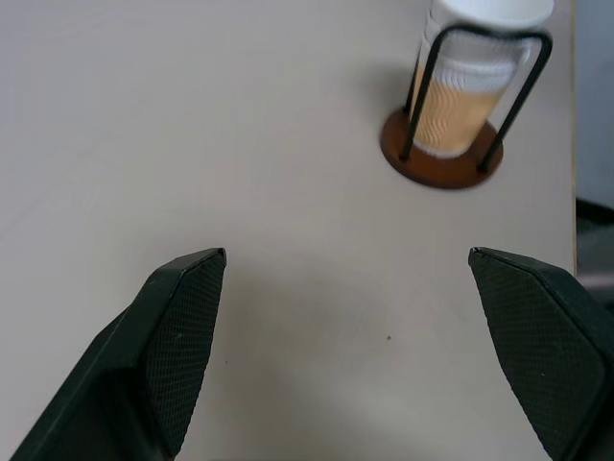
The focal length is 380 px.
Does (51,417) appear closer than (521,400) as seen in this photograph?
Yes

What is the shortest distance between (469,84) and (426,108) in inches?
1.37

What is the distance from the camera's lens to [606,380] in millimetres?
56

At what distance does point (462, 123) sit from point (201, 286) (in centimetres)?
24.9

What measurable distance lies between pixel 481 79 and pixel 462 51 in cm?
2.3

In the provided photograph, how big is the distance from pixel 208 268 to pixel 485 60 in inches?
8.85

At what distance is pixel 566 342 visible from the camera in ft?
0.219

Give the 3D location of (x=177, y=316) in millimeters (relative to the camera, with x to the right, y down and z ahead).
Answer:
(-24, 16, 71)

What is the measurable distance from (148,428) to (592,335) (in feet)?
0.249

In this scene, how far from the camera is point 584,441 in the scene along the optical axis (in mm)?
61

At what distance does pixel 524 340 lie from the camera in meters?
0.080

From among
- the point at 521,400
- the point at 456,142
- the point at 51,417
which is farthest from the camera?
the point at 456,142

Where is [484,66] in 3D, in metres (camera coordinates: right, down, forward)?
(0.111, -0.103, 0.234)

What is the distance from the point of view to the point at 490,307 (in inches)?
3.70

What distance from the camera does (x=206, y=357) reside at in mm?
88

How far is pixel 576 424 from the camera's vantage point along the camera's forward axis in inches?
2.45

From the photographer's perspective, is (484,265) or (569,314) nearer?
(569,314)

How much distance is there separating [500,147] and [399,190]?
0.093 metres

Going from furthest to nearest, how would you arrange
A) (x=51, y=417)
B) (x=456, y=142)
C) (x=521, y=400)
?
(x=456, y=142), (x=521, y=400), (x=51, y=417)

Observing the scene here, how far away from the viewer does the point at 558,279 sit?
0.230ft

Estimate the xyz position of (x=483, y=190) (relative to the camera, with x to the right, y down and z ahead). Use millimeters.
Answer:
(142, -33, 304)

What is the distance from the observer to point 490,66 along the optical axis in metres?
0.234
